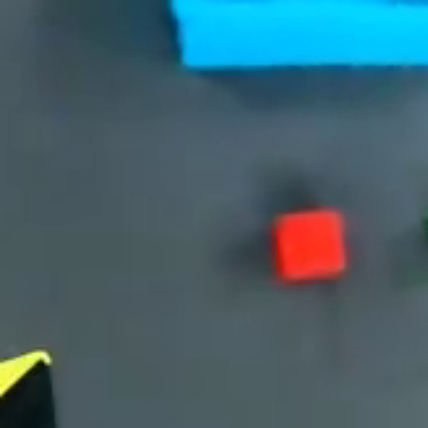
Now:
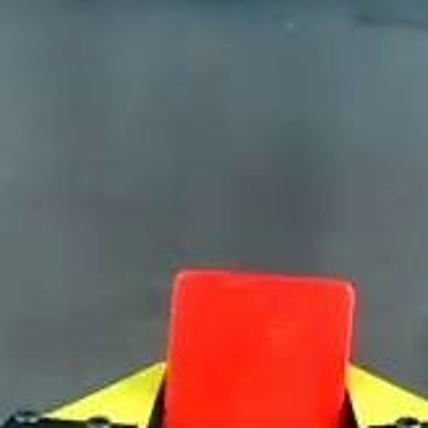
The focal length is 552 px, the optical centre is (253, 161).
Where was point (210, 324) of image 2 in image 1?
[317, 231]
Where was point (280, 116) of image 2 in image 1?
[315, 157]
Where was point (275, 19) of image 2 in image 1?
[307, 113]
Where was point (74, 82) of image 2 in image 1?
[220, 146]
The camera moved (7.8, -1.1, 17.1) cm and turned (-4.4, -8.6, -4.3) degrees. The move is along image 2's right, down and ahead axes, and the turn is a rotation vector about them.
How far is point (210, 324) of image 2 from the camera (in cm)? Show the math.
In image 1: (317, 231)
Lens distortion: too large to triangulate
Estimated depth ≈ 9.4 cm
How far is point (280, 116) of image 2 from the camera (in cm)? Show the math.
In image 1: (315, 157)
Lens distortion: small
Corrected for the turn = (315, 157) rotated by (4.4, 8.6, 4.3) degrees = (403, 122)
Shift in x = 403 − 280 = 123 px
Pixels from centre = 403 − 253 = 150 px
Depth = (focal length × move right − pixels from centre × move ahead) ÷ shift = (552 × 7.8 − 150 × 17.1) ÷ 123 = (4305.6 − 2565) ÷ 123 = 1740.6 ÷ 123 = 14.2 cm
